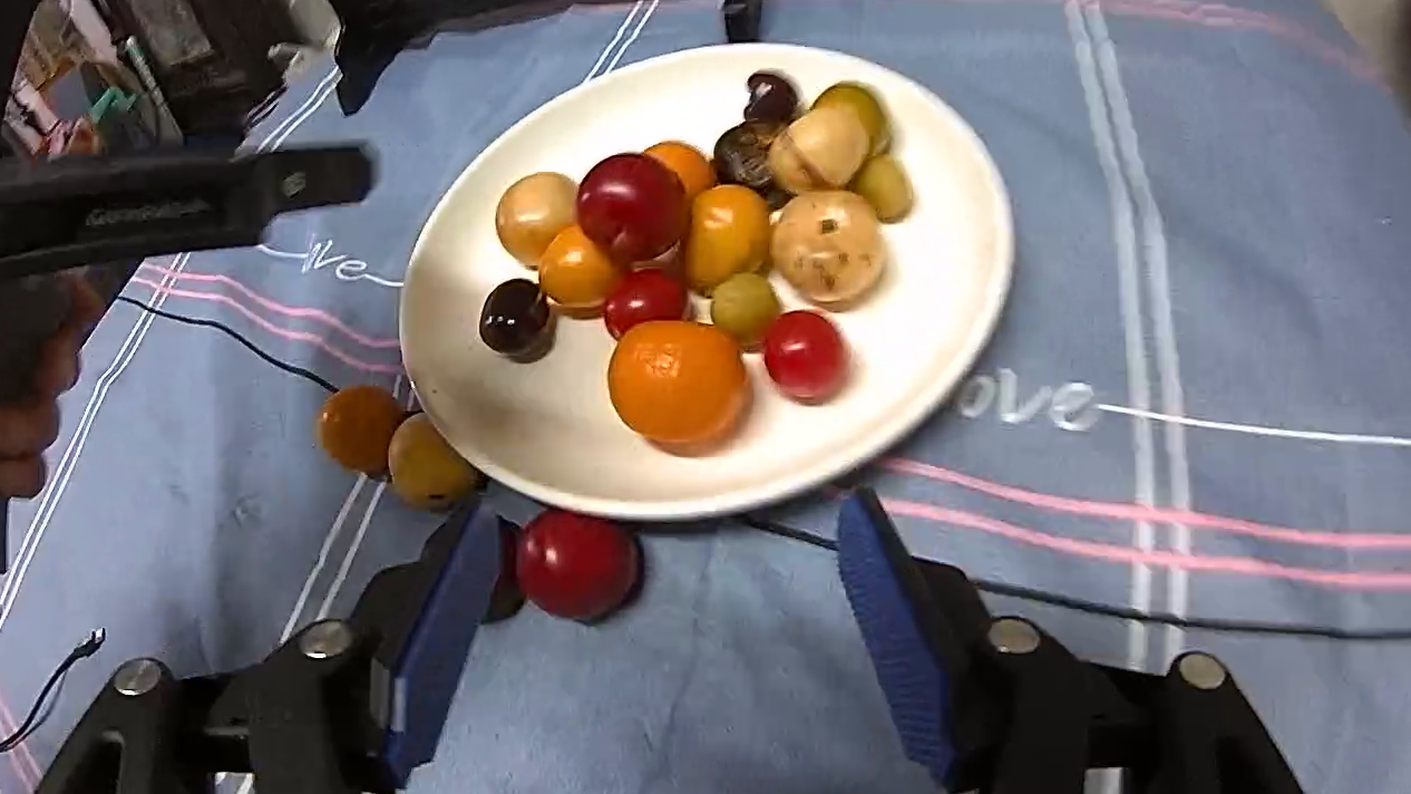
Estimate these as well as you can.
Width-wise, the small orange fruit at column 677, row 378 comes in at 5cm.
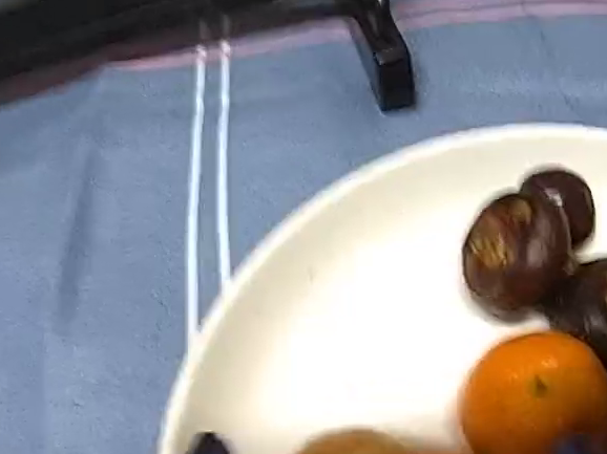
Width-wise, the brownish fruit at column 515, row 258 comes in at 4cm.
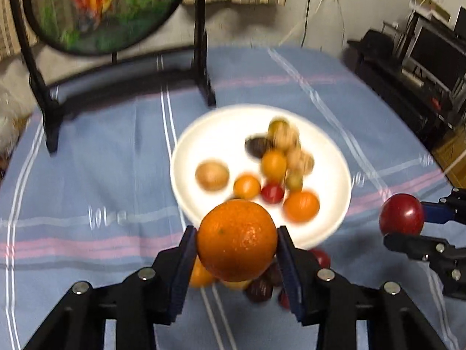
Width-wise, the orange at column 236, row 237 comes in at 4cm.
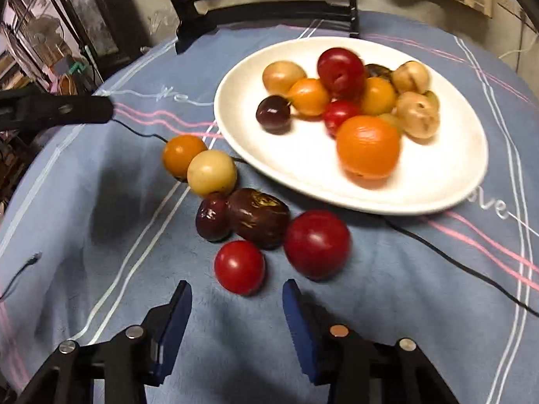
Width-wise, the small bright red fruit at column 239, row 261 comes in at 3cm.
